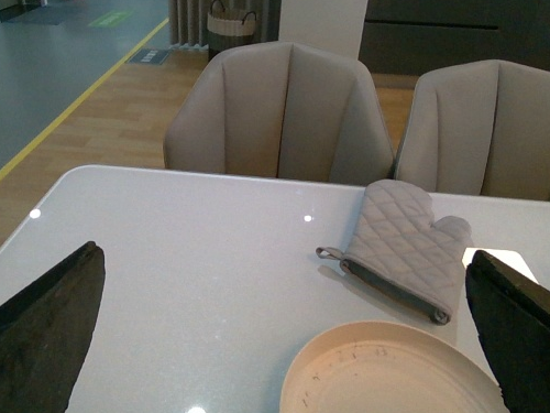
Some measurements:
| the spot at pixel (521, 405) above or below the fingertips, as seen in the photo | below |
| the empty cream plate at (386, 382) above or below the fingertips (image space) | below |
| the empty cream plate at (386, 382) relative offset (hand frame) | right by 13.5 cm; down by 33.2 cm; forward by 19.2 cm |
